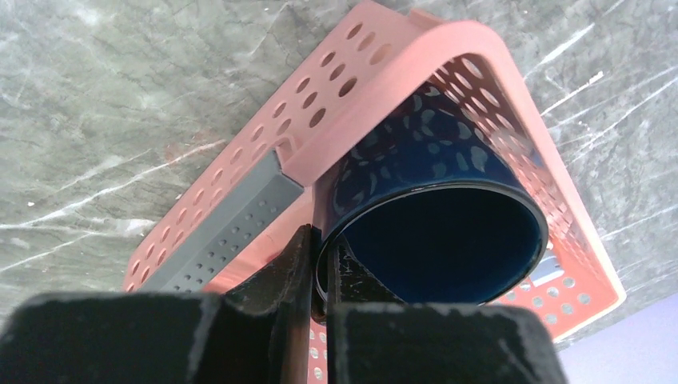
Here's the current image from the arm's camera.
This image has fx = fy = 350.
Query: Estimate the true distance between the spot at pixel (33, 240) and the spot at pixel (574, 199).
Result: 27 cm
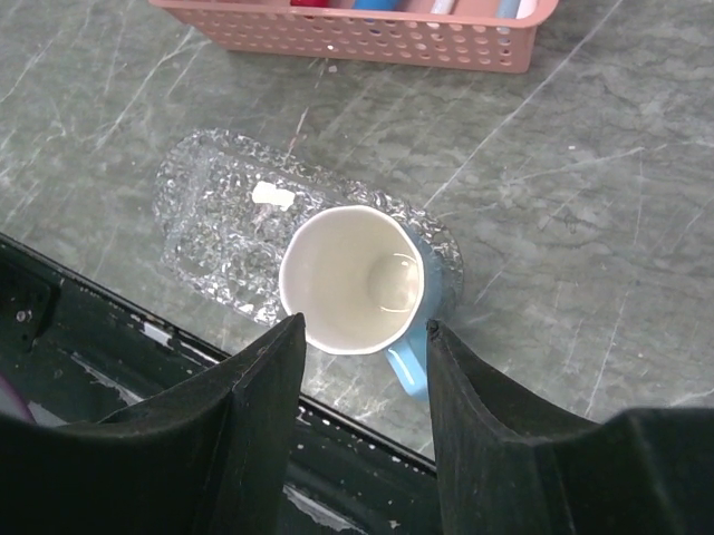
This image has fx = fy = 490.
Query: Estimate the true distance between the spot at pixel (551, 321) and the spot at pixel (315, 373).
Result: 19 cm
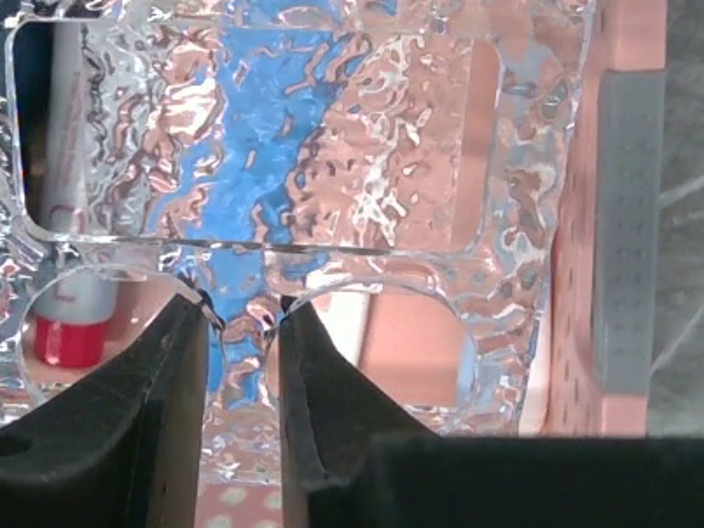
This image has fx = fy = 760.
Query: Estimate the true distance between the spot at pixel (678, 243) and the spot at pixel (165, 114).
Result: 20 cm
